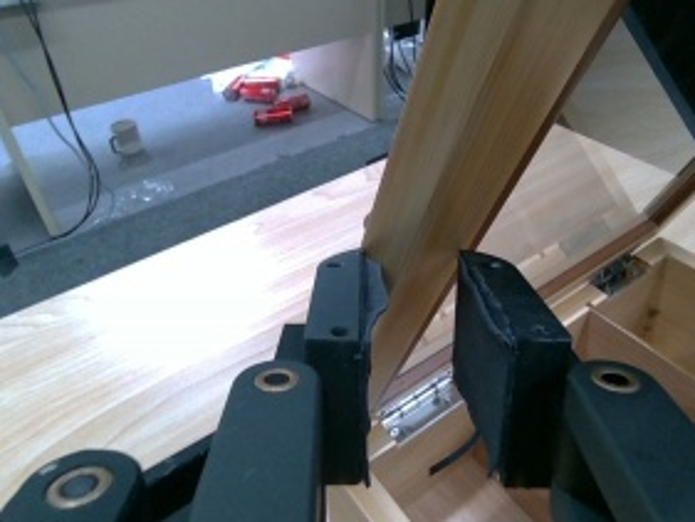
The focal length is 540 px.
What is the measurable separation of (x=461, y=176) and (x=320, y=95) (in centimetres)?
228.1

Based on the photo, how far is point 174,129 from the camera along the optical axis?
2.06 metres

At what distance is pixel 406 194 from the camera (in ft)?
0.33

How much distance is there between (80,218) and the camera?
5.278 feet

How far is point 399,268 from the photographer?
0.11m

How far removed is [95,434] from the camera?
300 millimetres

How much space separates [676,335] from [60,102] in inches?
58.87

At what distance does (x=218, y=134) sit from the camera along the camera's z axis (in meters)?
2.02

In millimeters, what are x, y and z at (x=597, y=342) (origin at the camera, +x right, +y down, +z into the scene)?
(123, 40, 259)

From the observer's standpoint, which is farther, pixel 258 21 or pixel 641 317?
pixel 258 21

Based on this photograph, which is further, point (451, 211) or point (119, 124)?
point (119, 124)

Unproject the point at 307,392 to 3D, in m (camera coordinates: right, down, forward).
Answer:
(-0.005, 0.017, 0.068)

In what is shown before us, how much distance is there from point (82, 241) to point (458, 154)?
1.64 meters

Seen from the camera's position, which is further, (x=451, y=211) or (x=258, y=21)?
(x=258, y=21)

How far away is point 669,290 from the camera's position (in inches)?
11.53

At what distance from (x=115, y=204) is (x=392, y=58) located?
1287mm

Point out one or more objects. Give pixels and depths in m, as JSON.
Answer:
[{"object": "hinge", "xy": [416, 406], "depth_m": 0.221}, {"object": "rail", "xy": [498, 82], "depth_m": 0.079}]

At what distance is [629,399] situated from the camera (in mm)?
65
